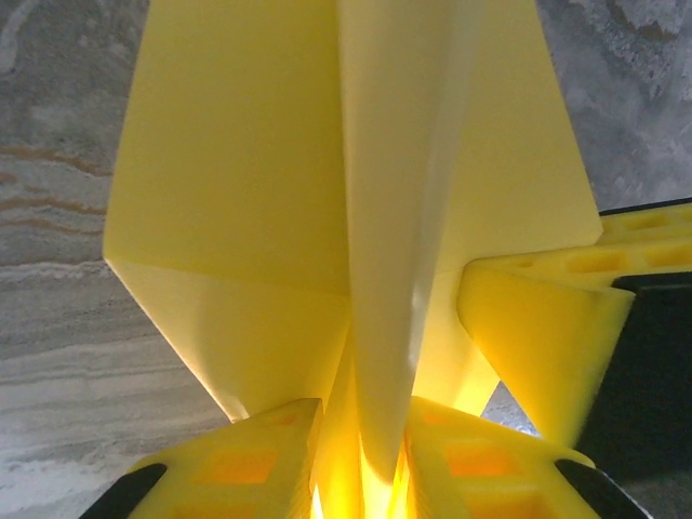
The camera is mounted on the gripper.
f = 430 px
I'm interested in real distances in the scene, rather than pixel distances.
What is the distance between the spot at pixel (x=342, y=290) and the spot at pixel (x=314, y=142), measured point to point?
3.0 centimeters
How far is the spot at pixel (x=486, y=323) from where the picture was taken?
9.5 centimeters
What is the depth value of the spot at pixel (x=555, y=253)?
9.5 centimeters
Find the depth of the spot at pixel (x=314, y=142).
8.1 centimeters
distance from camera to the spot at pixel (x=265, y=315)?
8.6 centimeters
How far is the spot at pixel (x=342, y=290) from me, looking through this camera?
8.9 centimeters
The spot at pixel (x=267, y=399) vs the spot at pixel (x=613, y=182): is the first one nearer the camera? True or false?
true
